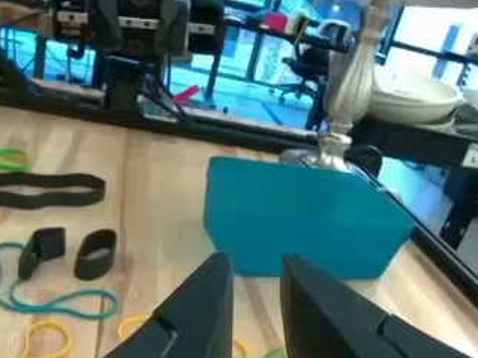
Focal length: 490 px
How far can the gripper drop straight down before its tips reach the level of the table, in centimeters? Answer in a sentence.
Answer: The drop is 17.4cm.
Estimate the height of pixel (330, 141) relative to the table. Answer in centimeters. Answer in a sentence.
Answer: It's 6.9cm up.
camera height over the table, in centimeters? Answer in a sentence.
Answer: The camera is at 23.2cm.
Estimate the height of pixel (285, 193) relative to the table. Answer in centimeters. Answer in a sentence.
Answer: Its height is 3.2cm.
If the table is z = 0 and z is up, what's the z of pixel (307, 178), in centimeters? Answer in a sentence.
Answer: Its height is 5.2cm.
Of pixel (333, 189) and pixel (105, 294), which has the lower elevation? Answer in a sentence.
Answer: Pixel (105, 294) is lower.
